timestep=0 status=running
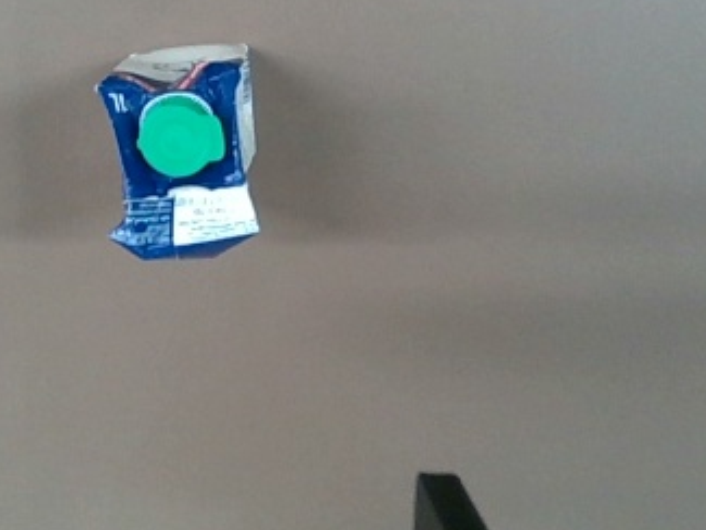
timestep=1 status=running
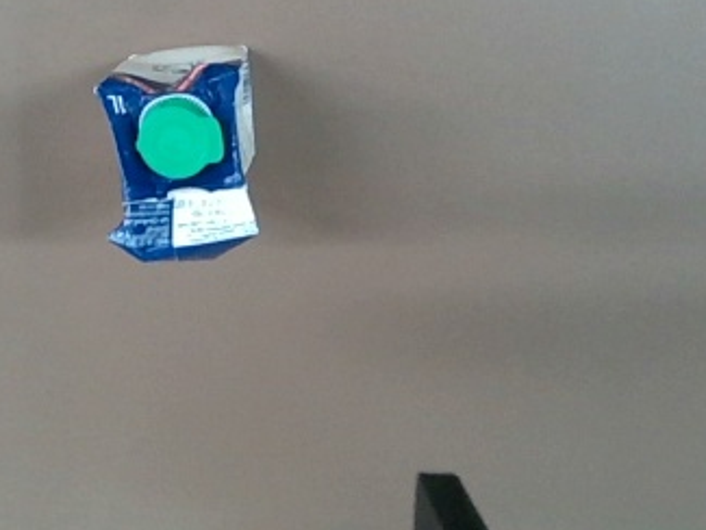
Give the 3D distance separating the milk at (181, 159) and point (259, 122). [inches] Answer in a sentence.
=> The distance is about 8.1 inches.
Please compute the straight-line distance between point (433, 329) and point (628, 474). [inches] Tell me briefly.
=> Best guess: 7.1 inches.
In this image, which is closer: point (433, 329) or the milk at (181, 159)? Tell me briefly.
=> the milk at (181, 159)
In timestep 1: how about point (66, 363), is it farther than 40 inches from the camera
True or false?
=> False.
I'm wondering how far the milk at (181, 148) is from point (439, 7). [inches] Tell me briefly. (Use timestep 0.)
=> Somewhere around 10.1 inches.
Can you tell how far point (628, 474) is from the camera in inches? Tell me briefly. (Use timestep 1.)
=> Around 25.1 inches.
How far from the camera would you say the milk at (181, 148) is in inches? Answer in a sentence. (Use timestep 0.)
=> I'd say 12.8 inches.
